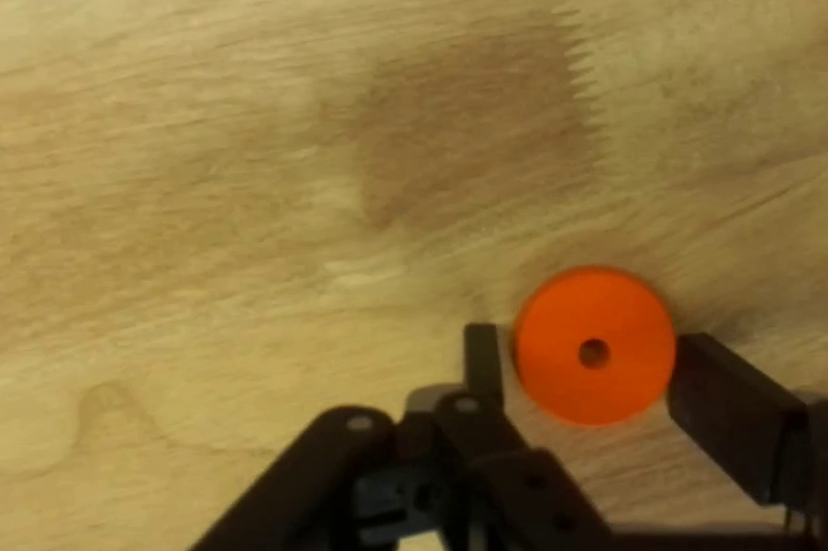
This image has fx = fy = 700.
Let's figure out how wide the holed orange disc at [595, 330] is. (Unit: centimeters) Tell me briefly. The holed orange disc at [595, 330]: about 3.6 centimetres.
